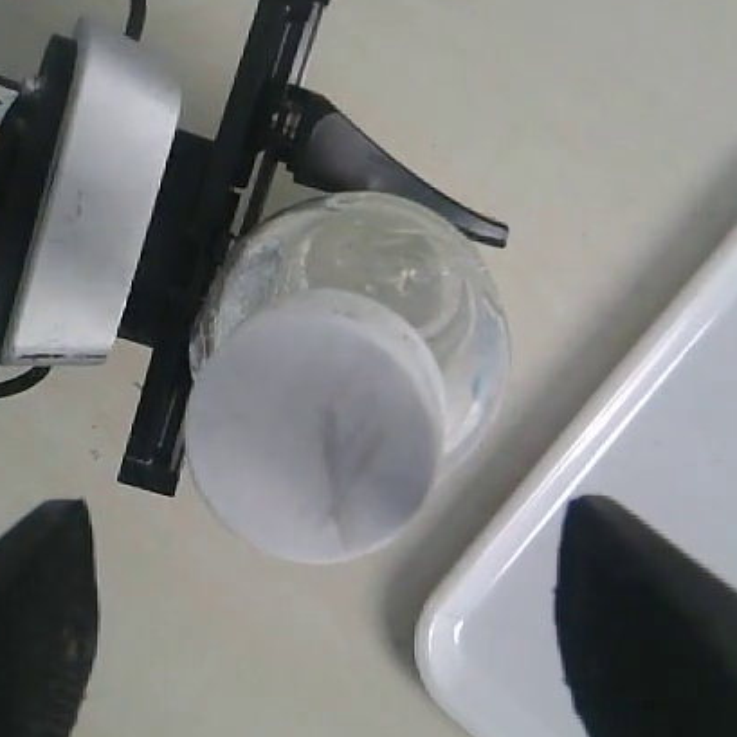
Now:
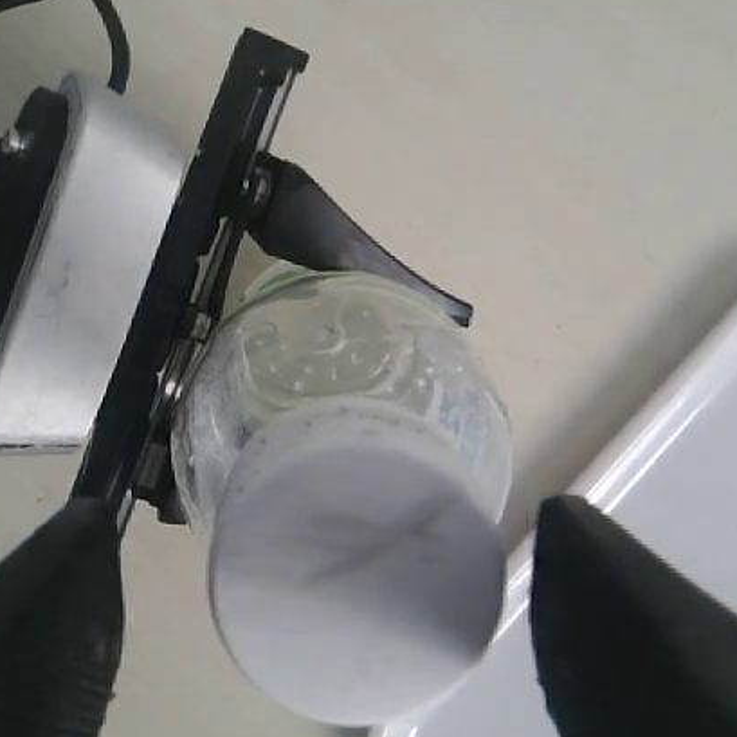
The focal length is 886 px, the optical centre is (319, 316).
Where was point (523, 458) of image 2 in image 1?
[553, 364]
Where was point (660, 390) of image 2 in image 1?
[683, 291]
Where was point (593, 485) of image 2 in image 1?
[619, 387]
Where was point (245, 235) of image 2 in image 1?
[280, 166]
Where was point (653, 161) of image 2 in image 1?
[670, 71]
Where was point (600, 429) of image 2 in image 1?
[627, 333]
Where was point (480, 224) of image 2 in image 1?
[503, 143]
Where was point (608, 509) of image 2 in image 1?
[636, 406]
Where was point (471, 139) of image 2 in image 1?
[491, 62]
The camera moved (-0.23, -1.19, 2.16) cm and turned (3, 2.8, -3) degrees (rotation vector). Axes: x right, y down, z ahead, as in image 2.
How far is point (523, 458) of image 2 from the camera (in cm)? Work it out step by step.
In image 1: (553, 364)
Lens distortion: small
Corrected for the turn = (553, 364) rotated by (-3, -2.8, 3) degrees = (504, 421)
Shift in y = 421 − 458 = -37 px
Pixels from centre = 421 − 316 = 105 px
Depth = (focal length × move down − pixels from centre × move ahead) / shift = (886 × (-1.19) − 105 × 2.16) / (-37) = (-1054.34 − 226.8) / (-37) = -1281.14 / (-37) = 34.6 cm
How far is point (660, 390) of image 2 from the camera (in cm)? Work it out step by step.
In image 1: (683, 291)
Lens distortion: small
Corrected for the turn = (683, 291) rotated by (-3, -2.8, 3) degrees = (633, 355)
Shift in y = 355 − 390 = -35 px
Pixels from centre = 355 − 316 = 39 px
Depth = (focal length × move down − pixels from centre × move ahead) / shift = (886 × (-1.19) − 39 × 2.16) / (-35) = (-1054.34 − 84.24) / (-35) = -1138.58 / (-35) = 32.5 cm
